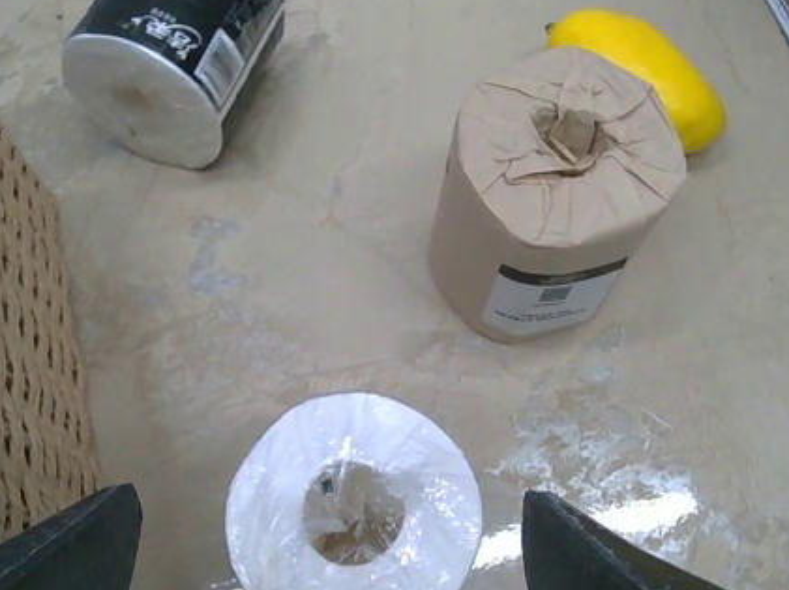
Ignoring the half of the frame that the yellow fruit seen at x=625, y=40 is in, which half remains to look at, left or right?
left
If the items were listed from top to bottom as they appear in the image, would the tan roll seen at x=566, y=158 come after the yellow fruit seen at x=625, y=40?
yes
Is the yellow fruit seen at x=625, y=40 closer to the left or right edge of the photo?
right
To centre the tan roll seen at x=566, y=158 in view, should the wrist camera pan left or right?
right
